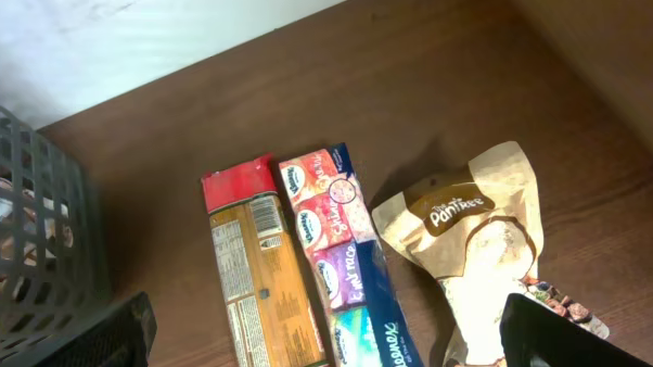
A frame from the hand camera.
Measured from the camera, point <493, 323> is 29.9 cm away.
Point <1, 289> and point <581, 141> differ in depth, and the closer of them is point <1, 289>.
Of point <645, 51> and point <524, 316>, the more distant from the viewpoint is point <645, 51>.
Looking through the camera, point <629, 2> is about 34.6 cm away.
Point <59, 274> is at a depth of 33.6 cm.
